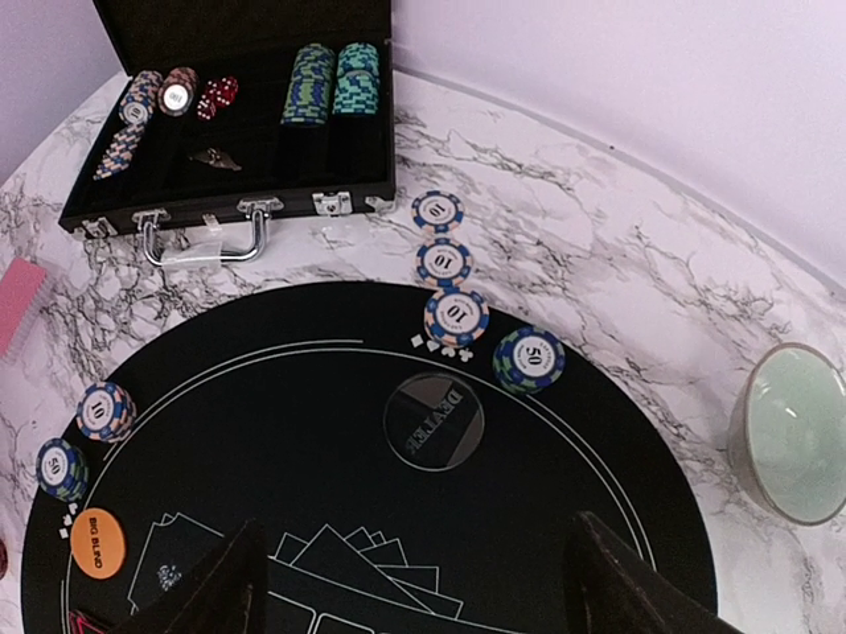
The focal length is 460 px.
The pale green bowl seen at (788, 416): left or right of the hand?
Right.
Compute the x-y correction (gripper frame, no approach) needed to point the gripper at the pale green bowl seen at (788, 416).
Right 263 millimeters, down 81 millimeters.
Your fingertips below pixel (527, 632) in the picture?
No.
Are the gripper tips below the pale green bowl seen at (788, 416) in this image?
Yes.
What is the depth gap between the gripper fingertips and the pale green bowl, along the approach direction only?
120 millimeters.
